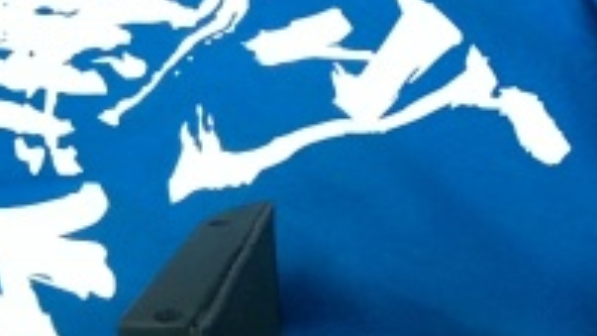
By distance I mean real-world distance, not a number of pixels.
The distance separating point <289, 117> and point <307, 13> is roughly 3 centimeters.
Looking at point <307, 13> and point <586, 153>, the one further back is point <307, 13>.
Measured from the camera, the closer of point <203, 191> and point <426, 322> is point <426, 322>.
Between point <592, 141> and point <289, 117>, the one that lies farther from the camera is point <289, 117>.
